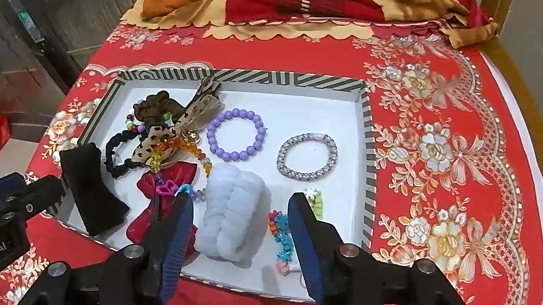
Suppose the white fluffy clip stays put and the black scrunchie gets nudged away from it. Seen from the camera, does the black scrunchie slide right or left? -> Left.
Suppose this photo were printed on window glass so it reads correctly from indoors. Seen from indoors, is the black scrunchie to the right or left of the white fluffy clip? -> Left.
